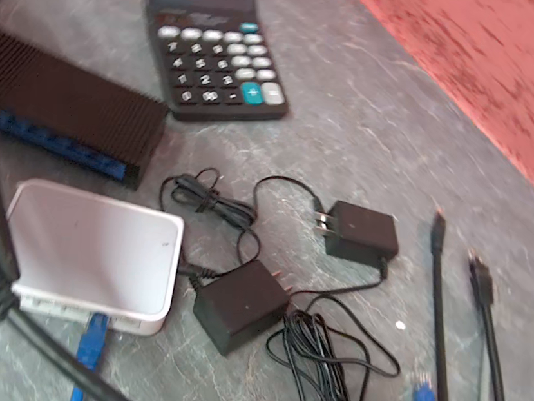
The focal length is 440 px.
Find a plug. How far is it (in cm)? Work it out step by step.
Pixel: (241, 302)
Endpoints: (203, 326), (277, 281)
Size in pixels = √((277 − 203)² + (326 − 281)²) = 87 px
Real size ≈ 5.3 cm
Depth = focal length × real size / size in pixels = 440 × 5.3 / 87 = 26.8 cm
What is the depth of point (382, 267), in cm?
33.3
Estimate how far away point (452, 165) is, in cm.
45.4
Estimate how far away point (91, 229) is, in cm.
26.4
